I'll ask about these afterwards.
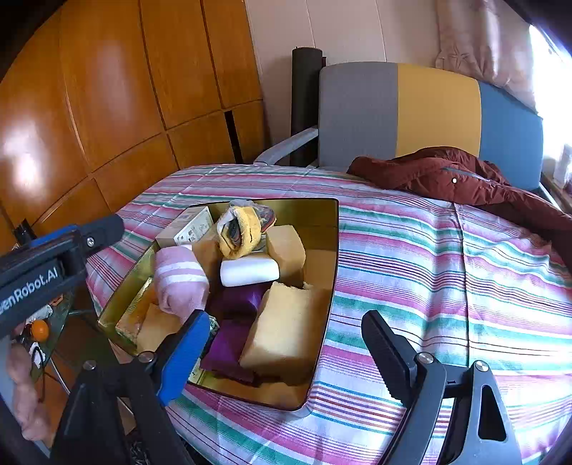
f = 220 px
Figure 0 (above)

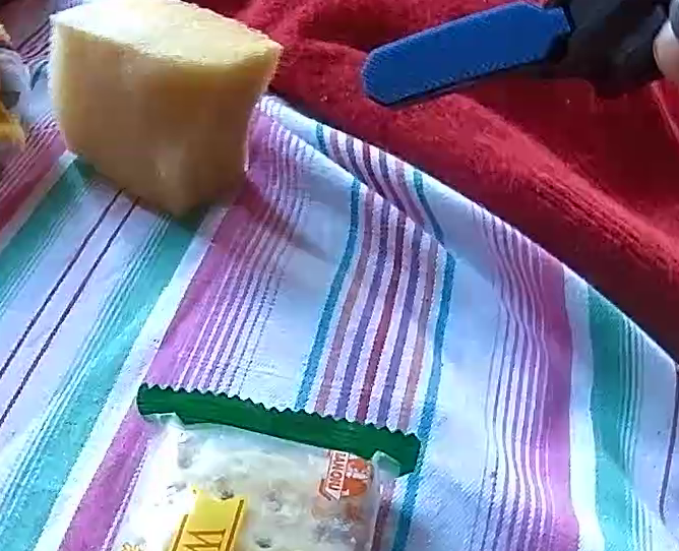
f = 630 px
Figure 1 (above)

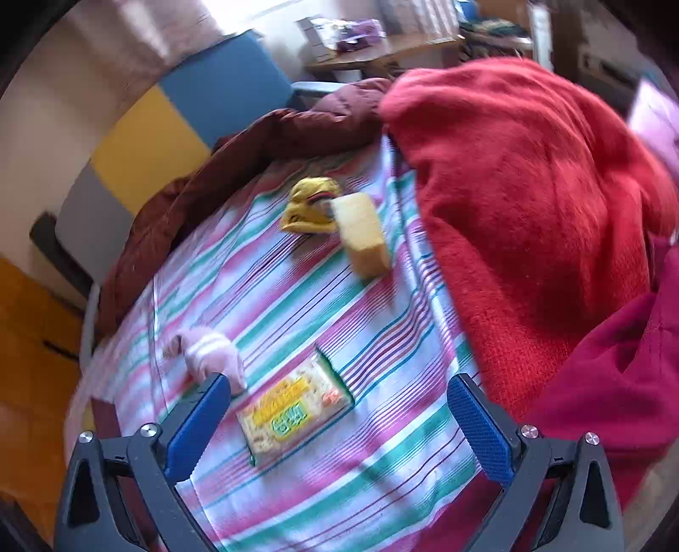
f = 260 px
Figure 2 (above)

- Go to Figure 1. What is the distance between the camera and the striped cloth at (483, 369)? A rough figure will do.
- 159 mm
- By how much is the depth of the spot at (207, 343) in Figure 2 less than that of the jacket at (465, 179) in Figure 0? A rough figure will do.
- 79 mm
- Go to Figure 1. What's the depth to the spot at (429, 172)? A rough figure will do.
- 199 mm
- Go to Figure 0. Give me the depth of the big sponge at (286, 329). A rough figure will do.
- 167 mm
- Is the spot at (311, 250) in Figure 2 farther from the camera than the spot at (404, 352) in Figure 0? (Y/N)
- Y
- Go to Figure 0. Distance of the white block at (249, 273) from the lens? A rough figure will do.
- 211 mm
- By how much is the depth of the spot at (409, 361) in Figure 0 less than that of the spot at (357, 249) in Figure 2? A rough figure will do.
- 129 mm
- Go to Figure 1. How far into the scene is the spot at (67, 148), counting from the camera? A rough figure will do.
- 213 mm
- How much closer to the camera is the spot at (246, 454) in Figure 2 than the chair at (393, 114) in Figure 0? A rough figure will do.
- 512 mm
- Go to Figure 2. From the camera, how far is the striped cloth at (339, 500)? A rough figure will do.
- 155 mm
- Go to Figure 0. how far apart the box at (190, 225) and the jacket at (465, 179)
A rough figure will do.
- 518 mm
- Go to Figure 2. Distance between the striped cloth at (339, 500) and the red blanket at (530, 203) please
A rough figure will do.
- 265 mm
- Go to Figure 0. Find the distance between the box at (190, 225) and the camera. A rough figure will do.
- 322 mm
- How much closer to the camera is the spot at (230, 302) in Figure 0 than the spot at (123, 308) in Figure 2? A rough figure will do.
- 175 mm
